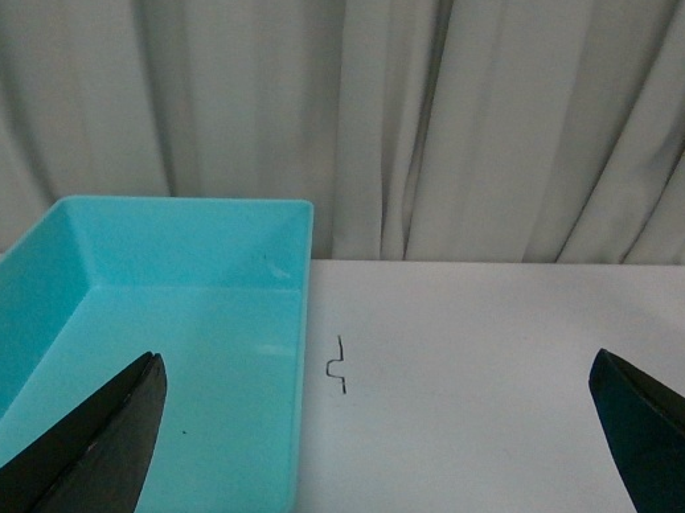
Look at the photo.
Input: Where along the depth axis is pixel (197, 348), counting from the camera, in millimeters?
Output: The camera is 472 mm from pixel (197, 348).
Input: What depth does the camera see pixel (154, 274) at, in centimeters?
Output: Roughly 54.0 cm.
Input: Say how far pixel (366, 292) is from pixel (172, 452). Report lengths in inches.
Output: Close to 10.0 in.
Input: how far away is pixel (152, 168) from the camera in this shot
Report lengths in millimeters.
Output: Its depth is about 520 mm.
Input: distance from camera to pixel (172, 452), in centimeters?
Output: 37.9 cm from the camera.
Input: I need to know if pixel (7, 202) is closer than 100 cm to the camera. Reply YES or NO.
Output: YES.
